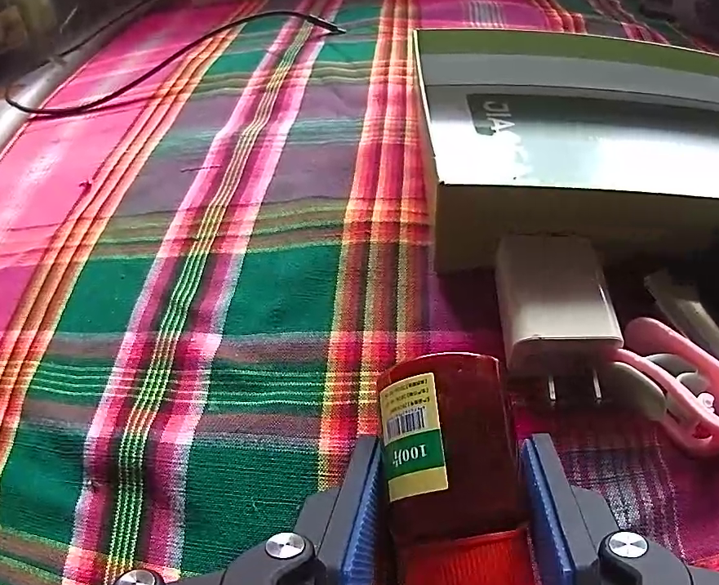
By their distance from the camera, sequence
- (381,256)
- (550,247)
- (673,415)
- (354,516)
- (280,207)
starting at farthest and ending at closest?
(280,207)
(381,256)
(550,247)
(673,415)
(354,516)

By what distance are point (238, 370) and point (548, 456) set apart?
0.095m

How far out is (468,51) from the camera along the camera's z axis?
0.799 ft

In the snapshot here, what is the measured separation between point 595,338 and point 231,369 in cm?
10.8

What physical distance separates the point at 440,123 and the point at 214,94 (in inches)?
5.60

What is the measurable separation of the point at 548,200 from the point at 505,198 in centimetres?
1.3

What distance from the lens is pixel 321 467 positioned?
12.8 centimetres

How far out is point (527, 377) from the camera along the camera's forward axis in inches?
5.48

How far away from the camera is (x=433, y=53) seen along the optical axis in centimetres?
24.6

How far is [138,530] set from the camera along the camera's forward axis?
121 mm

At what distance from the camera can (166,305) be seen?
6.82 inches

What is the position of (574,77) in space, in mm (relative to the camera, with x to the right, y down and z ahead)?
(115, -124, 246)

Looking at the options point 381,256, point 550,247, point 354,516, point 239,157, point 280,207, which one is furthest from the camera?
point 239,157

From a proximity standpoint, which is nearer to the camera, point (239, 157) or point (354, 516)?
point (354, 516)

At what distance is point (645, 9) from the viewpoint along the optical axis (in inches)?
15.19

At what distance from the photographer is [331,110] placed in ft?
0.820

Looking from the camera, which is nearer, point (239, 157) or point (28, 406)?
point (28, 406)

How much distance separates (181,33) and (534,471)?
0.433 meters

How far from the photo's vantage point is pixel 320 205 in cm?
19.6

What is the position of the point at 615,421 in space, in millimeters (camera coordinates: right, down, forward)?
(73, 37, 127)

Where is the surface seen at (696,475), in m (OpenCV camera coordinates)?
(0.094, 0.052, 0.112)

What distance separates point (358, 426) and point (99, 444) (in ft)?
0.270
